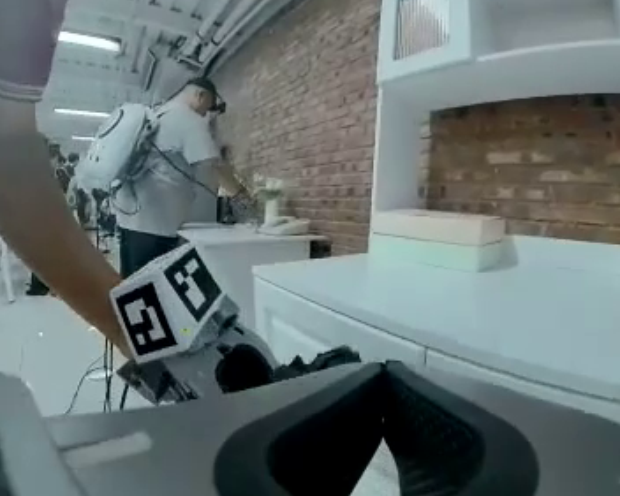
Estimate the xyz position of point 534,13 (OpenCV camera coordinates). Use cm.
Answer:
(70.2, -82.3, 48.4)

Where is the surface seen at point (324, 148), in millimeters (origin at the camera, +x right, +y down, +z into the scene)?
(73, -592, 1524)

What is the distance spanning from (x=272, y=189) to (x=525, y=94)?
1364 mm

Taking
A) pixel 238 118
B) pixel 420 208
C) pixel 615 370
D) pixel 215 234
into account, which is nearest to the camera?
pixel 615 370

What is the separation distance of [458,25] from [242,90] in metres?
2.607

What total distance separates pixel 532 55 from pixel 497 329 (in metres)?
0.645

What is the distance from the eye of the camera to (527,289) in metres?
0.384

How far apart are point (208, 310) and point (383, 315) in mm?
197

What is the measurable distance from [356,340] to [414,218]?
434 mm

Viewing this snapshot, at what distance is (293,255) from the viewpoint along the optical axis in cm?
139.6

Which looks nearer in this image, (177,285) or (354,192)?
(177,285)

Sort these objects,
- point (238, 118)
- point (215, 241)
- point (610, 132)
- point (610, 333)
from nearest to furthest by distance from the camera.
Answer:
point (610, 333)
point (610, 132)
point (215, 241)
point (238, 118)

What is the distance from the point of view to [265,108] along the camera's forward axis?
2149mm

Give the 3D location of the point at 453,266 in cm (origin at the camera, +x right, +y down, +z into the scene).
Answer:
(34.4, 4.9, 57.3)

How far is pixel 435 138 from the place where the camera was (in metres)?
0.926

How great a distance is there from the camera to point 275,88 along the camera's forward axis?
2018 millimetres

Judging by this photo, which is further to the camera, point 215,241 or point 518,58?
point 215,241

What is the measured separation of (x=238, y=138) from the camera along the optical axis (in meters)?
2.597

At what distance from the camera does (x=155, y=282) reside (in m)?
0.197

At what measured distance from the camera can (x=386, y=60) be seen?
701mm

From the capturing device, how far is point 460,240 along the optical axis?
55.5 centimetres

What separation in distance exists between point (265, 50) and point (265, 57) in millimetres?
107

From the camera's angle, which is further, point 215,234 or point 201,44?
point 201,44
